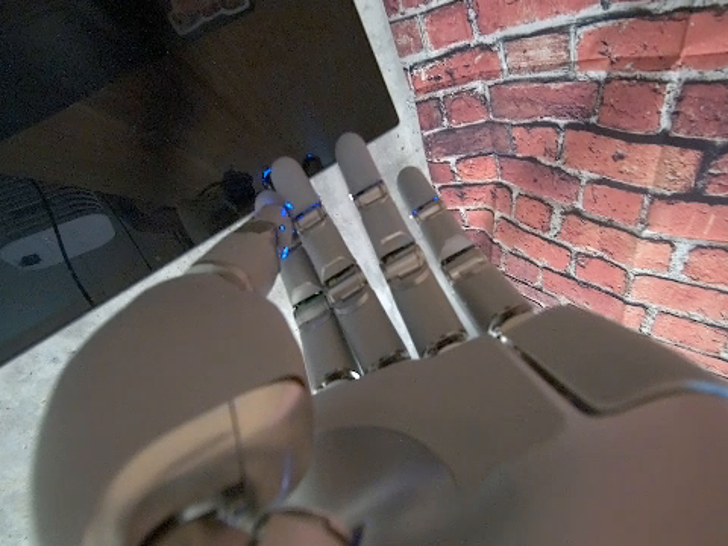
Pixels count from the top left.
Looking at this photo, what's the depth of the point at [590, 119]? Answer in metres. 0.531 metres
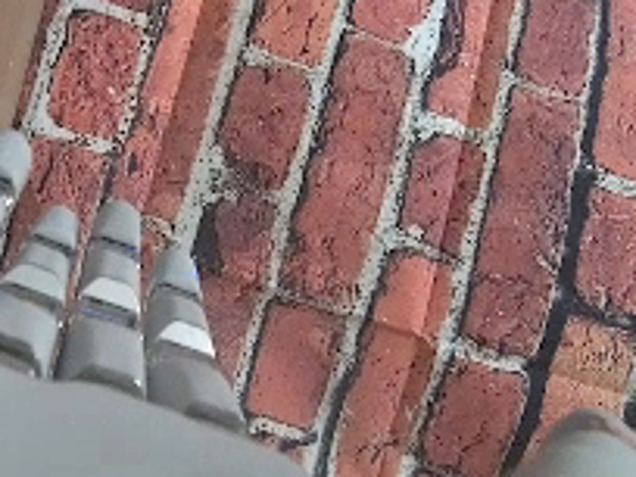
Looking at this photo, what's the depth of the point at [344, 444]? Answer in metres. 0.551 metres
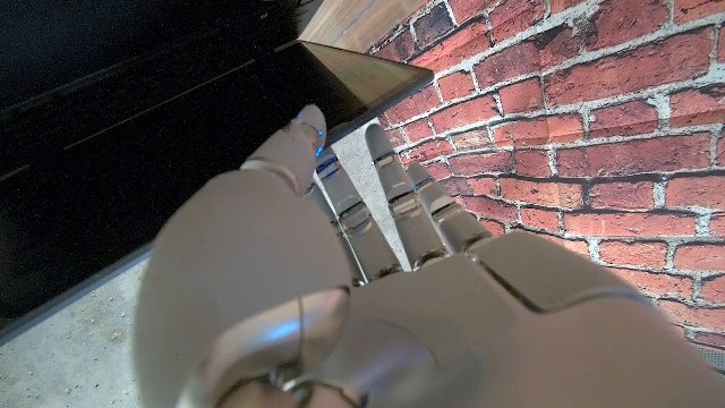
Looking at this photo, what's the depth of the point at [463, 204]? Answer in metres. 0.841 metres
